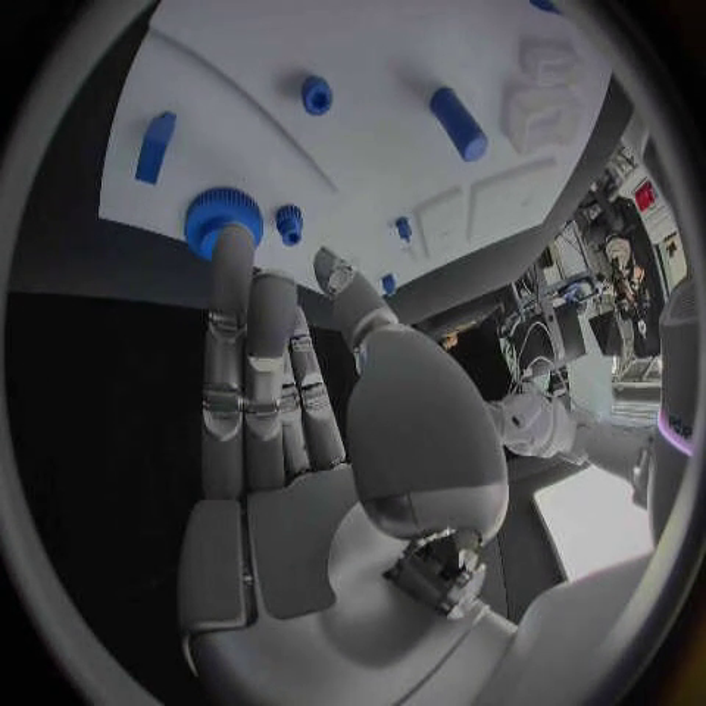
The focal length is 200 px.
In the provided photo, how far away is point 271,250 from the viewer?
0.173 m

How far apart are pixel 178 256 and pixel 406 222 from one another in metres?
0.223

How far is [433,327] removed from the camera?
54.73 inches

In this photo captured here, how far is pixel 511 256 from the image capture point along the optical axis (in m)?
0.331

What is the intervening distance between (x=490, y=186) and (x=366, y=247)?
14.7 centimetres

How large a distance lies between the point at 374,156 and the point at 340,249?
101 mm

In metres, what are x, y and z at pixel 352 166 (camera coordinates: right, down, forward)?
(0.003, -0.102, 0.113)

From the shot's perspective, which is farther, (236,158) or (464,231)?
(464,231)

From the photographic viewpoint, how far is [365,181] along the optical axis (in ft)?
0.424

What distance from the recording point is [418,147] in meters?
0.105

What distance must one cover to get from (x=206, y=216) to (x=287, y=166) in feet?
0.197

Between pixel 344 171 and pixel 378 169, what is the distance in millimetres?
26

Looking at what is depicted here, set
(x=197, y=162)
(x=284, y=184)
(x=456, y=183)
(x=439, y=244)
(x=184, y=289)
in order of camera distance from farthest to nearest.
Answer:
(x=439, y=244), (x=184, y=289), (x=456, y=183), (x=284, y=184), (x=197, y=162)

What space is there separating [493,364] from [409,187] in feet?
9.500

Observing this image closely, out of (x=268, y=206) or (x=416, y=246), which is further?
(x=416, y=246)

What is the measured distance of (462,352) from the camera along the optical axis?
254.8 centimetres

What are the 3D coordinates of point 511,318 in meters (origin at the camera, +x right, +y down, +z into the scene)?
(1.102, -0.185, 1.062)

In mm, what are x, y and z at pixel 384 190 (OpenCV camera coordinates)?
(31, -107, 141)

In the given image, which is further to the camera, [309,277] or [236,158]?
[309,277]

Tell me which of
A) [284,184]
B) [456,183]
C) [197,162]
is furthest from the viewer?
[456,183]

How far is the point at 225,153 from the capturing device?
3.12 inches

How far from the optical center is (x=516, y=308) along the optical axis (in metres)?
0.926

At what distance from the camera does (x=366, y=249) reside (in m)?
0.217
